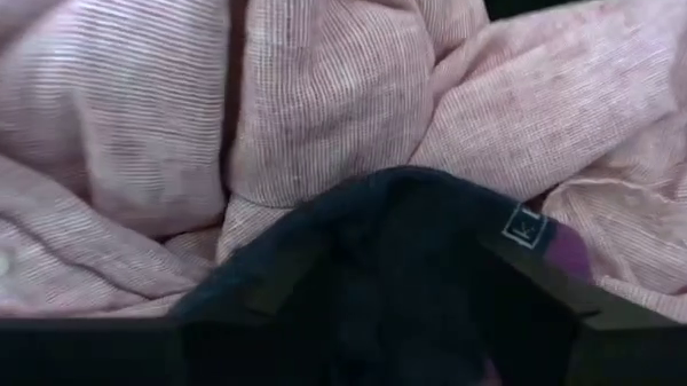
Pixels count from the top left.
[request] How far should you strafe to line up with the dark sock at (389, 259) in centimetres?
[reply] Estimate: 0.5 centimeters left.
